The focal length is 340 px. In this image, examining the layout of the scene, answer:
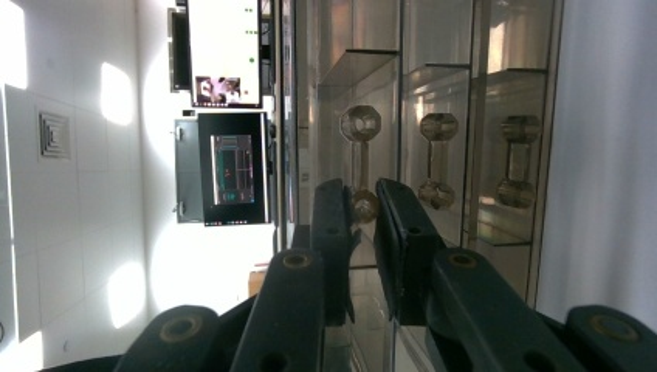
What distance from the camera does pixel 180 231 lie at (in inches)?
129.37

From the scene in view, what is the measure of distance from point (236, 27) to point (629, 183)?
1.482 metres

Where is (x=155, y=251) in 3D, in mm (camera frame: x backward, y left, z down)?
(-3346, 1730, 656)

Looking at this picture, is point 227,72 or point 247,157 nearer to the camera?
point 227,72

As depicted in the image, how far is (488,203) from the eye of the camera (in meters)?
0.137

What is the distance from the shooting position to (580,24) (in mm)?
123

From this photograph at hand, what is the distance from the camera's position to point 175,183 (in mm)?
3178

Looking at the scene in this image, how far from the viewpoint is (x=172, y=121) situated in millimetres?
3052

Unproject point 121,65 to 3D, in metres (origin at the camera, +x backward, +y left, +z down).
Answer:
(-2.988, 1.855, -1.078)

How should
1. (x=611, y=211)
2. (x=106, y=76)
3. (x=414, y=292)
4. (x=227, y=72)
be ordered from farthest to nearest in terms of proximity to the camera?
(x=106, y=76) → (x=227, y=72) → (x=611, y=211) → (x=414, y=292)

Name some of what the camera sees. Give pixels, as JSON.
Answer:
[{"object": "drawer handle", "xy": [358, 166]}]

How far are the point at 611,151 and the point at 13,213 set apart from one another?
9.406 ft

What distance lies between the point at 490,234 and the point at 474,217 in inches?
0.48

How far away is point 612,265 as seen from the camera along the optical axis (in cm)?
11.3

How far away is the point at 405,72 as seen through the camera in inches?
4.09

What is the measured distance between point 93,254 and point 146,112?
4.281 ft

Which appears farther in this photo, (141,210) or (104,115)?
(141,210)

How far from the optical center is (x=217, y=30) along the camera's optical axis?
53.49 inches
